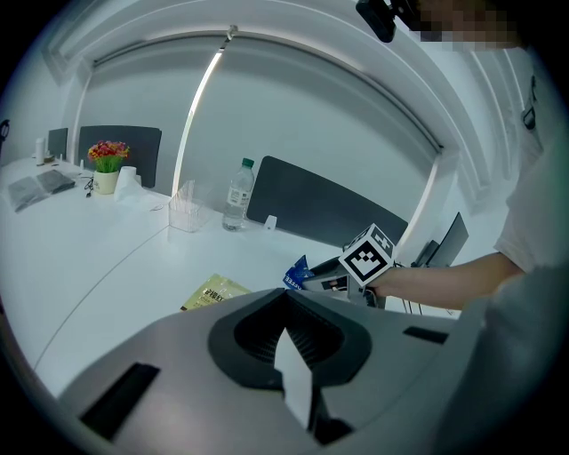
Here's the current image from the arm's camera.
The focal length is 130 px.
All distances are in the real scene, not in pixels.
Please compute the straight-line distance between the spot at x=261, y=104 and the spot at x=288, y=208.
23 in
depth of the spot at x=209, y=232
14 in
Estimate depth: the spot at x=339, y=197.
19 in
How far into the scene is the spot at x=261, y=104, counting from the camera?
22 in
